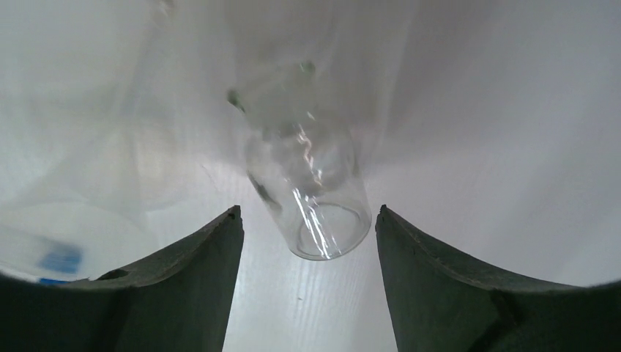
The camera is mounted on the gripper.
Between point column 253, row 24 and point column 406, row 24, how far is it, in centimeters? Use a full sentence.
The straight-line distance between point column 406, row 24 and point column 253, row 24 is 6.4 cm.
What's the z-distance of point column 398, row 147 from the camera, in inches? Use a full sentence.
In camera coordinates, point column 398, row 147 has a depth of 6.5 in.
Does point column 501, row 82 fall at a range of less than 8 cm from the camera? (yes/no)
No.
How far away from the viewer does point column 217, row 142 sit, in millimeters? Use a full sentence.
Relative to the camera, point column 217, row 142 sits at a depth of 154 mm.
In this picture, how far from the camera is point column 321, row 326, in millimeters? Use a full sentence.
The distance between the lens and point column 321, row 326 is 243 mm.
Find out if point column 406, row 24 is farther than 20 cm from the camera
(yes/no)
No.
